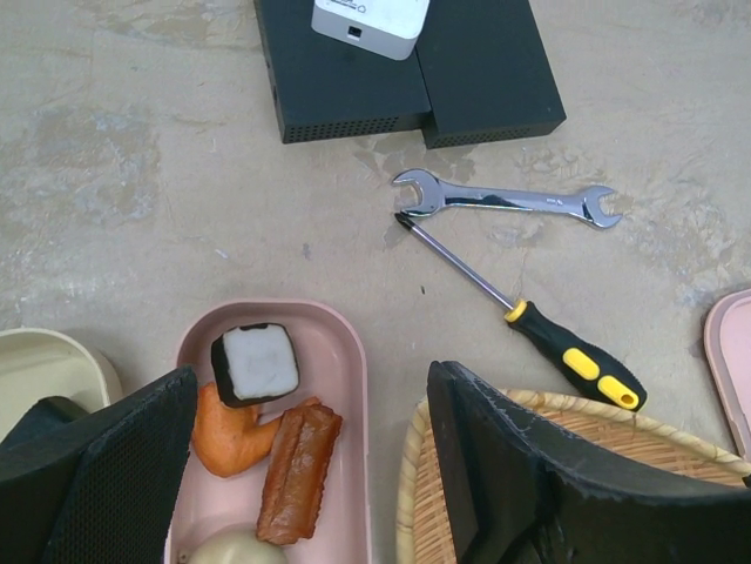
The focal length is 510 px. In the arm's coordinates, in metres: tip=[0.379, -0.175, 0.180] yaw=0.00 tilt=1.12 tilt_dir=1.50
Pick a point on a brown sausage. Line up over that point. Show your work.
Brown sausage: at (310, 422)
Going straight down, the gripper lands at: (290, 398)
Error right in the image ~ 0.010 m
Error up in the image ~ -0.014 m
Image right, in the arm's axes = (cos(yaw), sin(yaw)) = (cos(0.00), sin(0.00)) = (1.000, 0.000)
Image up, in the arm's axes = (-sin(yaw), cos(yaw)) = (0.000, 1.000)
Move = error right * image right + error up * image up = 0.010 * (1.000, 0.000) + (-0.014) * (0.000, 1.000) = (0.010, -0.014) m
Goal = tip + move = (0.379, -0.175) + (0.010, -0.014) = (0.389, -0.189) m
Length of the move = sqrt(0.010**2 + (-0.014)**2) = 0.017 m
Already lined up (within 0.02 m)? 0.017 < 0.02, so yes
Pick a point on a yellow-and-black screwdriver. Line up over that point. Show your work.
Yellow-and-black screwdriver: at (594, 370)
Going straight down, the gripper lands at: (290, 398)
Error right in the image ~ 0.187 m
Error up in the image ~ 0.018 m
Image right, in the arm's axes = (cos(yaw), sin(yaw)) = (cos(0.00), sin(0.00)) = (1.000, 0.000)
Image up, in the arm's axes = (-sin(yaw), cos(yaw)) = (0.000, 1.000)
Move = error right * image right + error up * image up = 0.187 * (1.000, 0.000) + 0.018 * (0.000, 1.000) = (0.187, 0.018) m
Goal = tip + move = (0.379, -0.175) + (0.187, 0.018) = (0.566, -0.157) m
Length of the move = sqrt(0.187**2 + 0.018**2) = 0.188 m
Already lined up (within 0.02 m)? 0.188 >= 0.02, so no
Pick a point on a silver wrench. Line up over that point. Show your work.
Silver wrench: at (441, 194)
Going straight down, the gripper lands at: (290, 398)
Error right in the image ~ 0.097 m
Error up in the image ~ 0.137 m
Image right, in the arm's axes = (cos(yaw), sin(yaw)) = (cos(0.00), sin(0.00)) = (1.000, 0.000)
Image up, in the arm's axes = (-sin(yaw), cos(yaw)) = (0.000, 1.000)
Move = error right * image right + error up * image up = 0.097 * (1.000, 0.000) + 0.137 * (0.000, 1.000) = (0.097, 0.137) m
Goal = tip + move = (0.379, -0.175) + (0.097, 0.137) = (0.476, -0.038) m
Length of the move = sqrt(0.097**2 + 0.137**2) = 0.168 m
Already lined up (within 0.02 m)? 0.168 >= 0.02, so no
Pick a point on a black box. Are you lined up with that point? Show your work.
Black box: at (480, 47)
Going straight down, the gripper lands at: (290, 398)
Error right in the image ~ 0.123 m
Error up in the image ~ 0.241 m
Image right, in the arm's axes = (cos(yaw), sin(yaw)) = (cos(0.00), sin(0.00)) = (1.000, 0.000)
Image up, in the arm's axes = (-sin(yaw), cos(yaw)) = (0.000, 1.000)
Move = error right * image right + error up * image up = 0.123 * (1.000, 0.000) + 0.241 * (0.000, 1.000) = (0.123, 0.241) m
Goal = tip + move = (0.379, -0.175) + (0.123, 0.241) = (0.502, 0.066) m
Length of the move = sqrt(0.123**2 + 0.241**2) = 0.271 m
Lined up (within 0.02 m)? 0.271 >= 0.02, so no
